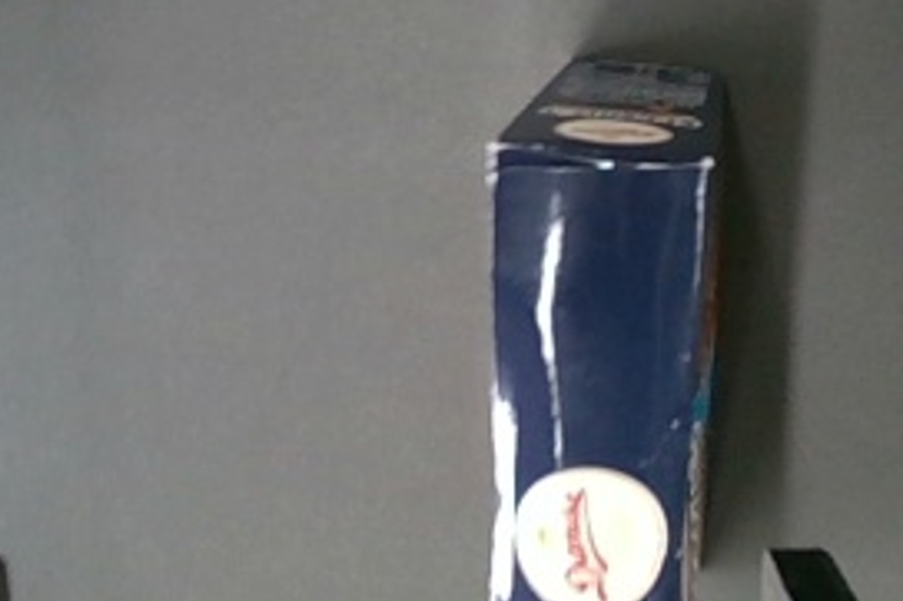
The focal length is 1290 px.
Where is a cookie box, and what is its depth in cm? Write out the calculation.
Location: (602, 489)
Edges: (496, 454), (702, 463)
Size in the image = √((702 - 496)² + (463 - 454)²) = 206 px
Physical size ≈ 3.8 cm
Depth = focal length × physical size / size in the image = 1290 × 3.8 / 206 = 23.8 cm
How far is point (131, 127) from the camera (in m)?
0.37
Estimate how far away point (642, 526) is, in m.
0.23
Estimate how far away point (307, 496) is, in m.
0.39
